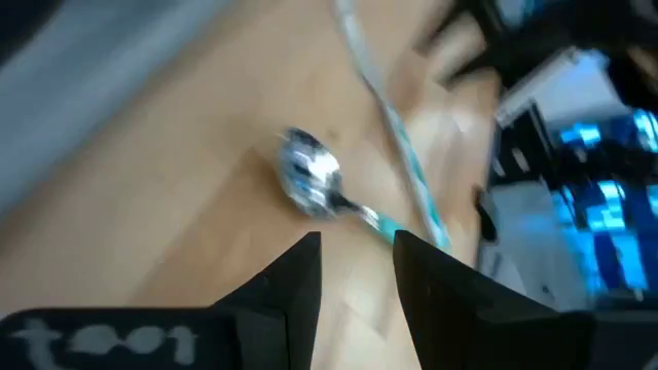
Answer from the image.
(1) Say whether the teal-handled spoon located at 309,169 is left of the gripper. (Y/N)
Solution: Y
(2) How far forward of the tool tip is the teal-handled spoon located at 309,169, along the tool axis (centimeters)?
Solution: approximately 4.8 cm
